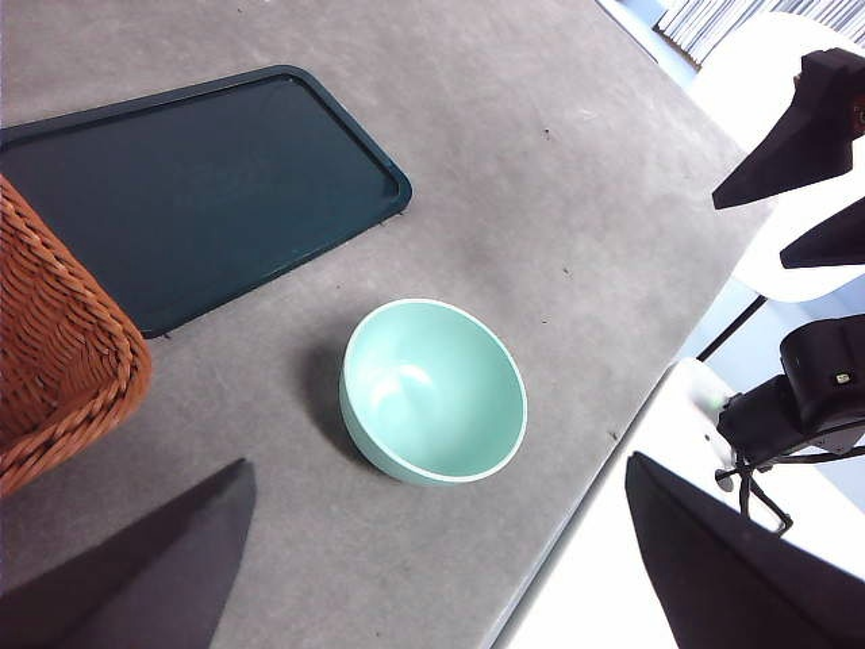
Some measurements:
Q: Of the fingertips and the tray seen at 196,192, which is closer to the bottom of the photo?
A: the fingertips
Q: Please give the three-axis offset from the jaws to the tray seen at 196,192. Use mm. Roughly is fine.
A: 171 mm to the left, 8 mm up, 325 mm forward
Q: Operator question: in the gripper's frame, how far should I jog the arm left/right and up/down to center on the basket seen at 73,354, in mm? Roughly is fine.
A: 178 mm to the left, 46 mm down
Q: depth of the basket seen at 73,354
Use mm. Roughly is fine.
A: around 296 mm
